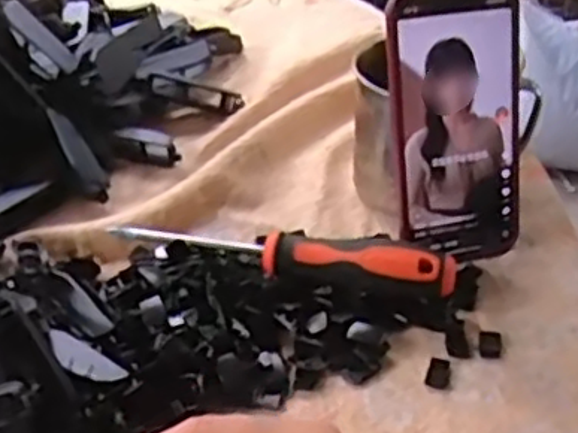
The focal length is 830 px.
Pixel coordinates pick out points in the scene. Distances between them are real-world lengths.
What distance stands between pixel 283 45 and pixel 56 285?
0.320 meters

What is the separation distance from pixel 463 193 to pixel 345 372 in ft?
0.434

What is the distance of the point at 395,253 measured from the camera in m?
0.464

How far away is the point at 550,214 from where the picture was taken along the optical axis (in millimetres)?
534

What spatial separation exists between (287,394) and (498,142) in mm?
192

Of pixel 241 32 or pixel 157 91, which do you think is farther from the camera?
pixel 241 32

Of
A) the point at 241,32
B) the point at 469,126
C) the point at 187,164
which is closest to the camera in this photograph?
the point at 469,126

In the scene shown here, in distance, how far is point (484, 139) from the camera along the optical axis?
485 mm

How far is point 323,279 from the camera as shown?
47.9 cm

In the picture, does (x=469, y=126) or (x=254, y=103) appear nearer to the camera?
(x=469, y=126)

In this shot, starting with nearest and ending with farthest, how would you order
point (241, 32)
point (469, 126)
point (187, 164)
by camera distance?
point (469, 126) → point (187, 164) → point (241, 32)

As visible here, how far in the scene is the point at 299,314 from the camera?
46.6cm

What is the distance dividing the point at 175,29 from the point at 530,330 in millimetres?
377

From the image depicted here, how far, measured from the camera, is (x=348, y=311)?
0.463m

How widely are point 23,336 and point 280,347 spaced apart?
134 mm

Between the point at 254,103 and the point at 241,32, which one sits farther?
the point at 241,32

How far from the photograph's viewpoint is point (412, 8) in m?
0.452

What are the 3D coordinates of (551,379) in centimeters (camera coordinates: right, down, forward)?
(14.2, 8.8, 43.4)

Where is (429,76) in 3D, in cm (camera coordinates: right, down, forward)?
(7.8, -7.7, 46.5)

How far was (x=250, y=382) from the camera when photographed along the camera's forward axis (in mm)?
431

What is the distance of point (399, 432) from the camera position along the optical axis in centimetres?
41.1

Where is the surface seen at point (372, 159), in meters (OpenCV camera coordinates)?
(0.055, -0.037, 0.541)

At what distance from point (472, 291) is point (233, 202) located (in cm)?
16.5
